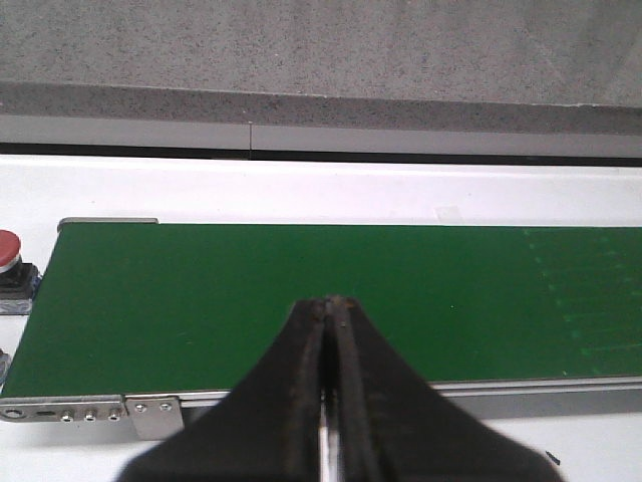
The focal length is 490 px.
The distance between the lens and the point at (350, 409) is 7.0 centimeters.
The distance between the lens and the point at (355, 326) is 9.5 centimeters.
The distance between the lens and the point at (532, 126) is 58.5 centimeters.
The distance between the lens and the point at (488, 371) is 35.8 centimeters.
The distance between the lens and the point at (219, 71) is 53.8 centimeters.
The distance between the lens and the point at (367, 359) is 8.2 centimeters.
